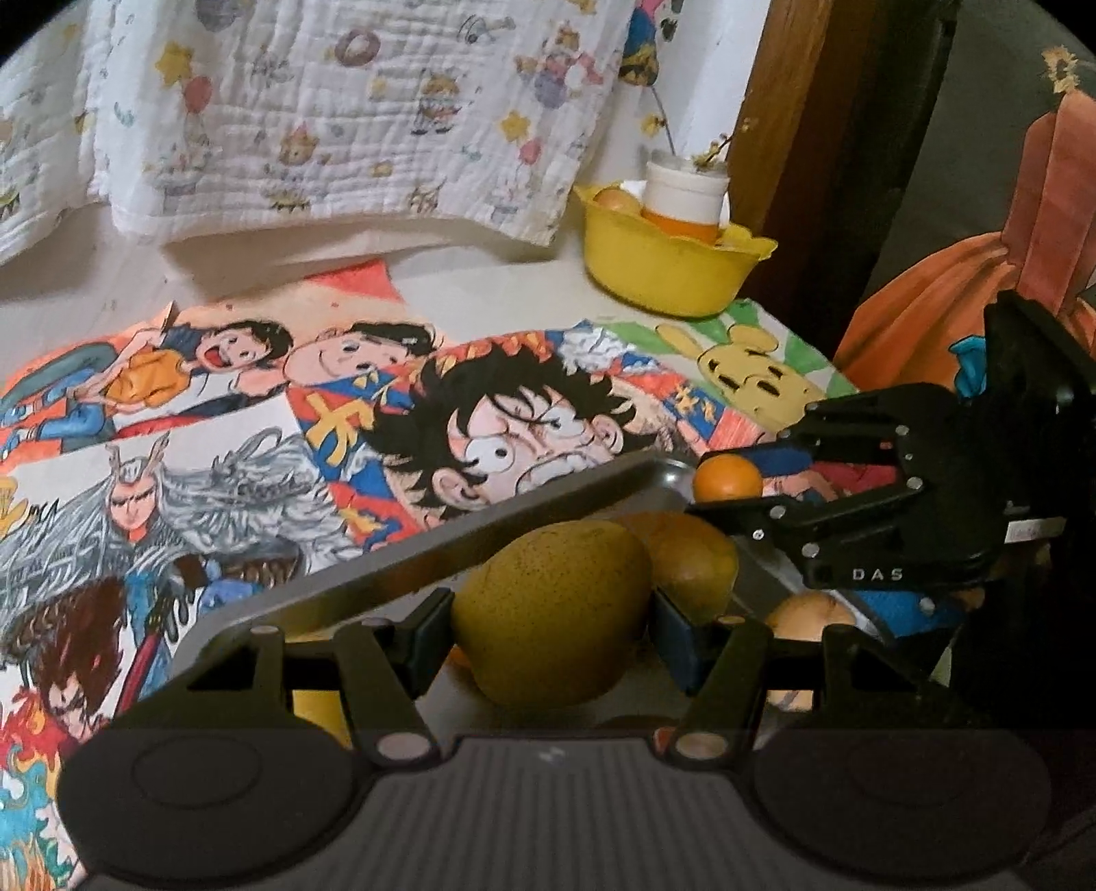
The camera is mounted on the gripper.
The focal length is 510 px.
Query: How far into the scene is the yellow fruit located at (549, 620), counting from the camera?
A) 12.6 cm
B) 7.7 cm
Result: A
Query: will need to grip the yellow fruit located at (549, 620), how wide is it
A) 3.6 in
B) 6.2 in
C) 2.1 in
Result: C
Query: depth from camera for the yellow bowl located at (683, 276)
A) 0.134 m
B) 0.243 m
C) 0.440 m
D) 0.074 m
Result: C
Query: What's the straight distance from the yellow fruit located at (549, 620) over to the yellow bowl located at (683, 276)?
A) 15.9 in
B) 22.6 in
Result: A
